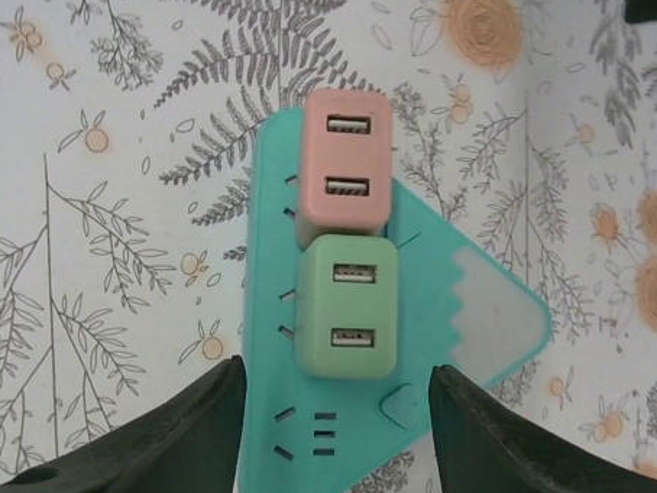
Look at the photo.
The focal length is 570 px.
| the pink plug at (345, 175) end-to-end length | 4 cm |
